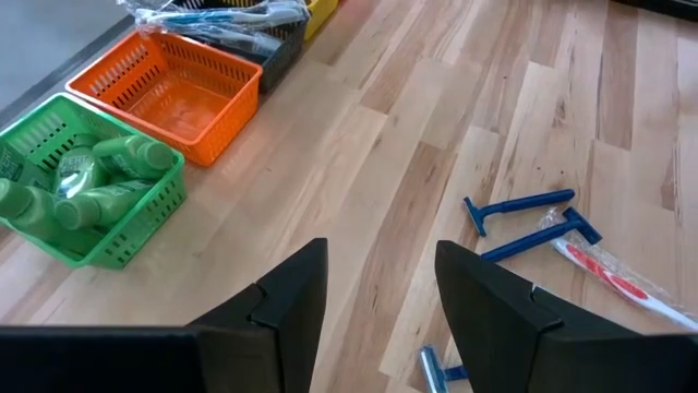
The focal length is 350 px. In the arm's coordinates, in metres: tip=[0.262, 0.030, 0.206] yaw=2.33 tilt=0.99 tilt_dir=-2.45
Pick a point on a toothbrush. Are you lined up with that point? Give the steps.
Toothbrush: pixel (628, 289)
Spot straight below the gripper: (340, 380)
Offset right in the image ≈ 0.249 m
Offset up in the image ≈ 0.069 m
Image right, in the arm's axes = (cos(yaw), sin(yaw)) = (cos(2.33), sin(2.33)) = (-0.688, 0.725)
Image up, in the arm's axes = (-sin(yaw), cos(yaw)) = (-0.725, -0.688)
Move = offset right × image right + offset up × image up = 0.249 × (-0.688, 0.725) + 0.069 × (-0.725, -0.688) = (-0.221, 0.133) m
Target = tip + move = (0.262, 0.030) + (-0.221, 0.133) = (0.041, 0.163) m
Distance to move = √((-0.221)² + 0.133²) = 0.258 m
Lined up (within 0.02 m)? 0.258 ≥ 0.02, so no
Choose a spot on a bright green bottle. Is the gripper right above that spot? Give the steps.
Bright green bottle: pixel (134, 156)
Spot straight below the gripper: (340, 380)
Offset right in the image ≈ -0.172 m
Offset up in the image ≈ 0.144 m
Image right, in the arm's axes = (cos(yaw), sin(yaw)) = (cos(2.33), sin(2.33)) = (-0.688, 0.725)
Image up, in the arm's axes = (-sin(yaw), cos(yaw)) = (-0.725, -0.688)
Move = offset right × image right + offset up × image up = -0.172 × (-0.688, 0.725) + 0.144 × (-0.725, -0.688) = (0.014, -0.224) m
Target = tip + move = (0.262, 0.030) + (0.014, -0.224) = (0.276, -0.194) m
Distance to move = √(0.014² + (-0.224)²) = 0.224 m
Lined up (within 0.02 m)? 0.224 ≥ 0.02, so no
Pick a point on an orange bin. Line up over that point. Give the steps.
Orange bin: pixel (178, 87)
Spot straight below the gripper: (340, 380)
Offset right in the image ≈ -0.195 m
Offset up in the image ≈ 0.296 m
Image right, in the arm's axes = (cos(yaw), sin(yaw)) = (cos(2.33), sin(2.33)) = (-0.688, 0.725)
Image up, in the arm's axes = (-sin(yaw), cos(yaw)) = (-0.725, -0.688)
Move = offset right × image right + offset up × image up = -0.195 × (-0.688, 0.725) + 0.296 × (-0.725, -0.688) = (-0.080, -0.345) m
Target = tip + move = (0.262, 0.030) + (-0.080, -0.345) = (0.182, -0.315) m
Distance to move = √((-0.080)² + (-0.345)²) = 0.354 m
Lined up already (within 0.02 m)? 0.354 ≥ 0.02, so no
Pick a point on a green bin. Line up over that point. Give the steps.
Green bin: pixel (63, 118)
Spot straight below the gripper: (340, 380)
Offset right in the image ≈ -0.269 m
Offset up in the image ≈ 0.209 m
Image right, in the arm's axes = (cos(yaw), sin(yaw)) = (cos(2.33), sin(2.33)) = (-0.688, 0.725)
Image up, in the arm's axes = (-sin(yaw), cos(yaw)) = (-0.725, -0.688)
Move = offset right × image right + offset up × image up = -0.269 × (-0.688, 0.725) + 0.209 × (-0.725, -0.688) = (0.034, -0.339) m
Target = tip + move = (0.262, 0.030) + (0.034, -0.339) = (0.296, -0.309) m
Distance to move = √(0.034² + (-0.339)²) = 0.341 m
Lined up already (within 0.02 m)? 0.341 ≥ 0.02, so no
